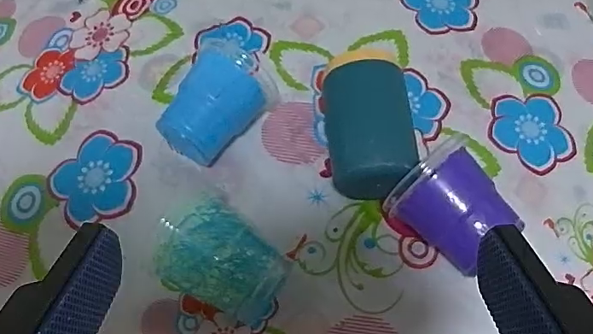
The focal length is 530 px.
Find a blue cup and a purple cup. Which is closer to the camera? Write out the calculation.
Blue cup: pixel (223, 93), depth ≈ 38.9 cm
Purple cup: pixel (446, 197), depth ≈ 31.8 cm
Depths: 31.8 < 38.9
Closer: purple cup
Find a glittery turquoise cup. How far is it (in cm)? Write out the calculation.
Location: (214, 259)
Opposite edges: (161, 226), (282, 286)
Apparent size = √((282 - 161)² + (286 - 226)²) = 135 px
Real size ≈ 8.2 cm
Distance = focal length × real size / apparent size = 530 × 8.2 / 135 = 32.2 cm
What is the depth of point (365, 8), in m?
0.528
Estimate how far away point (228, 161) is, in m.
0.417
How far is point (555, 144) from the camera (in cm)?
40.7
